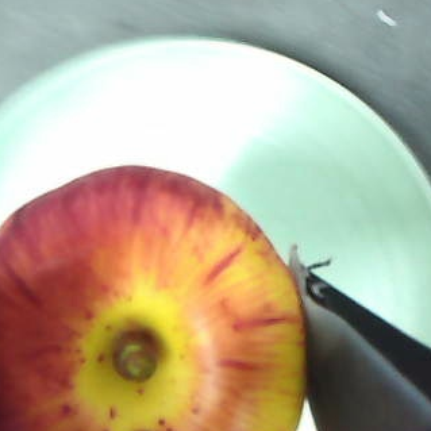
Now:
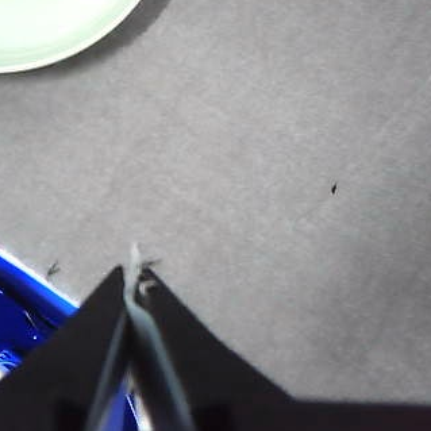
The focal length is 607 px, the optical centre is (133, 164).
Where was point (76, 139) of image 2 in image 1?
out of view
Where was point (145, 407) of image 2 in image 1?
on the gripper
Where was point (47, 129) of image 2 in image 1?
out of view
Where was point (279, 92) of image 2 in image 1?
out of view
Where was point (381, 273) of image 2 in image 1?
out of view
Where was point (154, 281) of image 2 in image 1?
on the gripper
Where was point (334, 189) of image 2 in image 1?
out of view
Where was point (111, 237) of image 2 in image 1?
out of view
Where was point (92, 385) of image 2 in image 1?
on the gripper
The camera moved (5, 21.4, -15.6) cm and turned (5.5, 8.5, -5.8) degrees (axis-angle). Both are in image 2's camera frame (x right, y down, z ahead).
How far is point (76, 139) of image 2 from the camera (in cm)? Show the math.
Same point in image 1: out of view, so can't triangulate
Depth ≈ 35.9 cm
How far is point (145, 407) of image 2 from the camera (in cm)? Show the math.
Same point in image 1: it moves with the camera, so can't triangulate
Depth ≈ 10.5 cm
